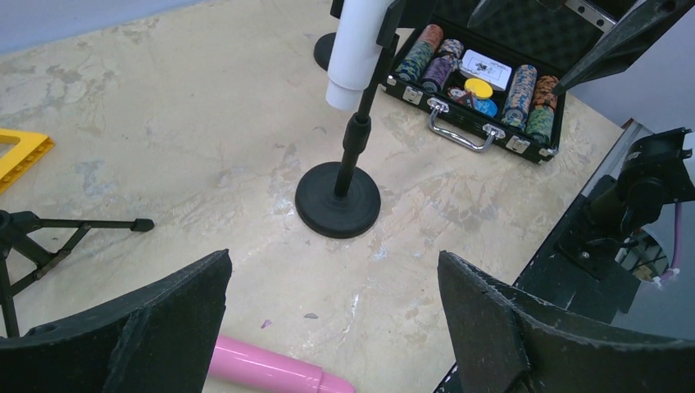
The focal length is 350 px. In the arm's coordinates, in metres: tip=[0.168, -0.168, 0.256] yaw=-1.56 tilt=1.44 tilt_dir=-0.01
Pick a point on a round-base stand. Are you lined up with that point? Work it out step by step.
Round-base stand: at (341, 217)
Spot straight below the gripper: (303, 361)
Offset right in the image ≈ 0.034 m
Offset up in the image ≈ 0.164 m
Image right, in the arm's axes = (cos(yaw), sin(yaw)) = (cos(-1.56), sin(-1.56)) = (0.011, -1.000)
Image up, in the arm's axes = (-sin(yaw), cos(yaw)) = (1.000, 0.011)
Move = offset right × image right + offset up × image up = 0.034 × (0.011, -1.000) + 0.164 × (1.000, 0.011) = (0.164, -0.032) m
Goal = tip + move = (0.168, -0.168) + (0.164, -0.032) = (0.332, -0.200) m
Length of the move = √(0.164² + (-0.032)²) = 0.167 m
Lined up (within 0.02 m)? 0.167 ≥ 0.02, so no
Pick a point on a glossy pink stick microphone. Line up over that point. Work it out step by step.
Glossy pink stick microphone: at (244, 364)
Spot straight below the gripper: (303, 361)
Offset right in the image ≈ -0.053 m
Offset up in the image ≈ -0.008 m
Image right, in the arm's axes = (cos(yaw), sin(yaw)) = (cos(-1.56), sin(-1.56)) = (0.011, -1.000)
Image up, in the arm's axes = (-sin(yaw), cos(yaw)) = (1.000, 0.011)
Move = offset right × image right + offset up × image up = -0.053 × (0.011, -1.000) + (-0.008) × (1.000, 0.011) = (-0.009, 0.053) m
Goal = tip + move = (0.168, -0.168) + (-0.009, 0.053) = (0.159, -0.115) m
Length of the move = √((-0.009)² + 0.053²) = 0.054 m
Lined up before the move (within 0.02 m)? 0.054 ≥ 0.02, so no
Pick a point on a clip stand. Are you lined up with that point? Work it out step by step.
Clip stand: at (22, 223)
Spot straight below the gripper: (303, 361)
Offset right in the image ≈ -0.240 m
Offset up in the image ≈ 0.084 m
Image right, in the arm's axes = (cos(yaw), sin(yaw)) = (cos(-1.56), sin(-1.56)) = (0.011, -1.000)
Image up, in the arm's axes = (-sin(yaw), cos(yaw)) = (1.000, 0.011)
Move = offset right × image right + offset up × image up = -0.240 × (0.011, -1.000) + 0.084 × (1.000, 0.011) = (0.081, 0.241) m
Goal = tip + move = (0.168, -0.168) + (0.081, 0.241) = (0.249, 0.073) m
Length of the move = √(0.081² + 0.241²) = 0.254 m
Lined up (within 0.02 m)? 0.254 ≥ 0.02, so no
